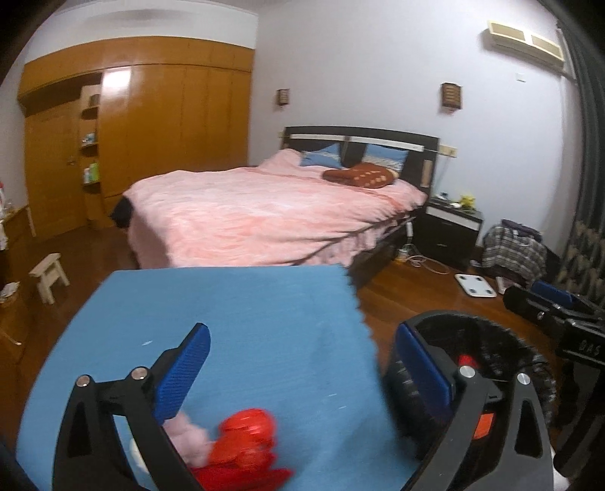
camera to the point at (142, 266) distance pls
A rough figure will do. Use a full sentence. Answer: Along the camera's viewing axis, the point at (142, 266) is 1151 millimeters out.
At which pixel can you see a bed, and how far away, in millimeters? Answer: (272, 215), 822 millimeters
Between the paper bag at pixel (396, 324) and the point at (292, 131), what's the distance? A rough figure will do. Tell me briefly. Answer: I can't find the paper bag in this picture.
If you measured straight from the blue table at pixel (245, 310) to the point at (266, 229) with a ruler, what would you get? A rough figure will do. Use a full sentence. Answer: The real-world distance between the blue table at pixel (245, 310) and the point at (266, 229) is approximately 406 millimeters.
